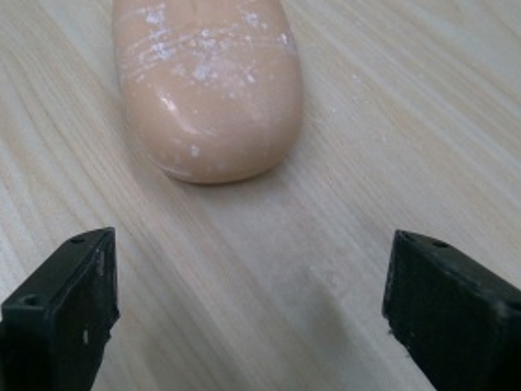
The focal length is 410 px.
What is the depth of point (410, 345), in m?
0.086
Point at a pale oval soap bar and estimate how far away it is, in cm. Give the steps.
Pixel: (207, 62)
Opposite edges: (121, 92), (302, 92)
Span in the image = 302 - 121 = 181 px
True span ≈ 5.5 cm
Depth = focal length × true span / span in the image = 410 × 5.5 / 181 = 12.5 cm
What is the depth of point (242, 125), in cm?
11.5
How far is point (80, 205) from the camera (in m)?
0.131
